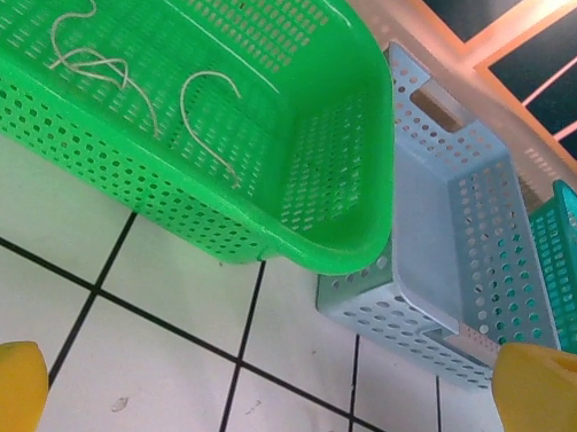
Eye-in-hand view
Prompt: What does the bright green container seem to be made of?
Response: It seems to be made of plastic.

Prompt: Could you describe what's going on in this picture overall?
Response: Several plastic baskets with holes in their sides sit on a floor of white tiles with dark grout lines. The bright green one in front holds some loose pieces of pale string, and a light blue-grey one sits beside it. Yellow-orange gripper tips poke in at the lower corners.

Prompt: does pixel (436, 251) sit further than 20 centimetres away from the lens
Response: yes

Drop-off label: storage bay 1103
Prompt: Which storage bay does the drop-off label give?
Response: Bay 1103

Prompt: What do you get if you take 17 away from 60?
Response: 43

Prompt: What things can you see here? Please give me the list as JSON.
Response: ["bright green basket", "light blue-grey basket", "teal basket", "pale pieces of string", "white floor tiles", "yellow-orange gripper tips"]

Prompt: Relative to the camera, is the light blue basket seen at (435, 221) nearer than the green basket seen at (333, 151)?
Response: no

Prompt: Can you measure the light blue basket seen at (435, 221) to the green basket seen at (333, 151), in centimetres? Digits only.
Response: 22.3

